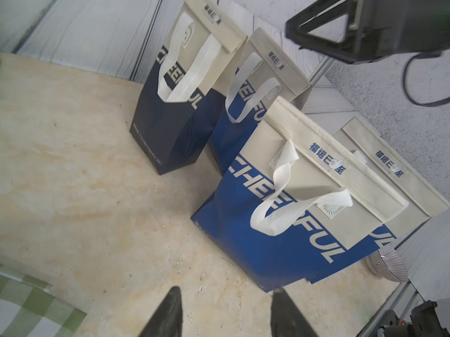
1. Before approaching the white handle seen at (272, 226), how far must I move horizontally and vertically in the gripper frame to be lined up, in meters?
Move 0.065 m right and 0.084 m down.
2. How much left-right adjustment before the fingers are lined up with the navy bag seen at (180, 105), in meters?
My estimate is 0.063 m left.
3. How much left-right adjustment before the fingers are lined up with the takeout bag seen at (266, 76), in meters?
My estimate is 0.089 m right.
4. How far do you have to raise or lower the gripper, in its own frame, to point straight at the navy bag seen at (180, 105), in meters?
It's 0.034 m up in the gripper's frame.
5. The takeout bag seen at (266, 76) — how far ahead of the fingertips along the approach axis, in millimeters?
Something like 382 mm.
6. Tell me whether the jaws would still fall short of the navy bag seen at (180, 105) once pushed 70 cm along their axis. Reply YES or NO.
NO
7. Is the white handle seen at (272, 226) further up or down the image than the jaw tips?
In the image, the white handle seen at (272, 226) appears further up.
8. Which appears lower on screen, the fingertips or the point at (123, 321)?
In the image, the point at (123, 321) appears lower than the fingertips.
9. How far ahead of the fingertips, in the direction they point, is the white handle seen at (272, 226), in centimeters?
Approximately 14.4 cm.
